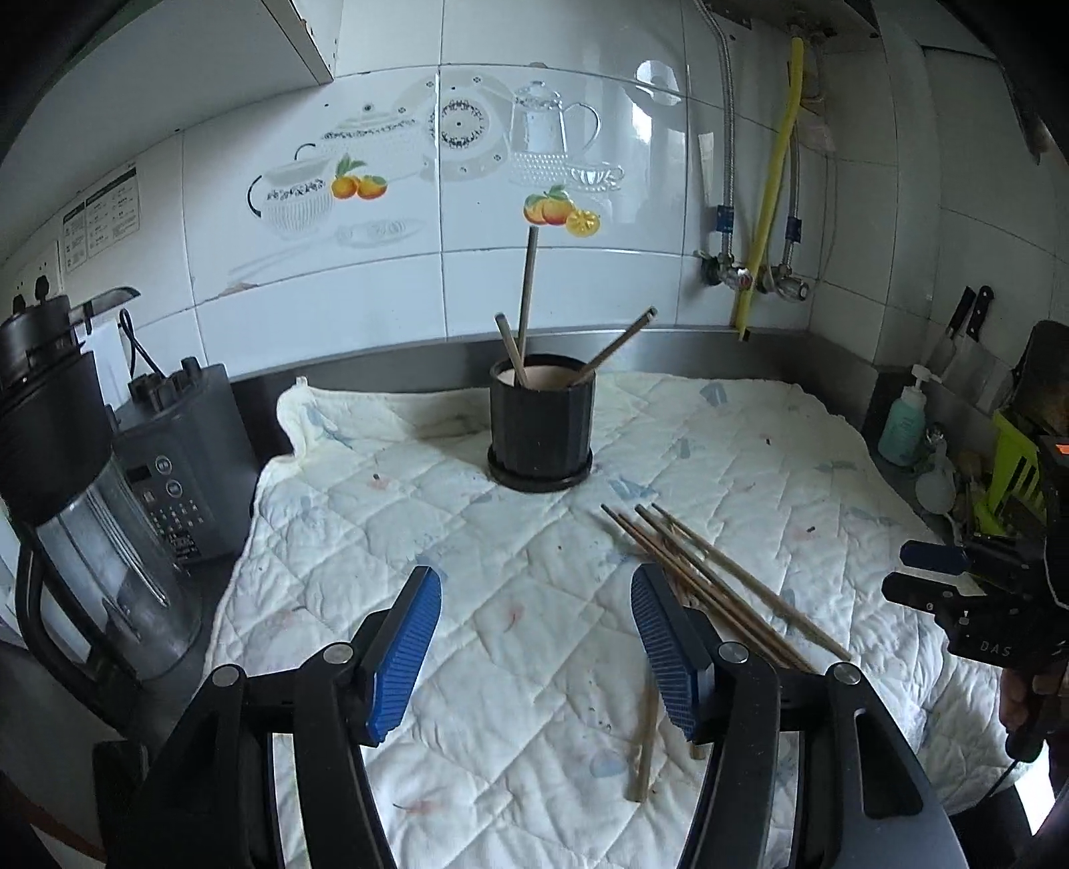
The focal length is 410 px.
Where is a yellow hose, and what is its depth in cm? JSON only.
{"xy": [770, 197], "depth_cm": 42.8}
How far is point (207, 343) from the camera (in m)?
0.386
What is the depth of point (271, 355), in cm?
42.8
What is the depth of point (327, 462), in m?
0.445
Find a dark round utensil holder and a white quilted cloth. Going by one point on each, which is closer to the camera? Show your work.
Dark round utensil holder: pixel (540, 430), depth ~ 38.3 cm
White quilted cloth: pixel (506, 761), depth ~ 19.3 cm
Compare the depths: 19.3 < 38.3
Answer: white quilted cloth
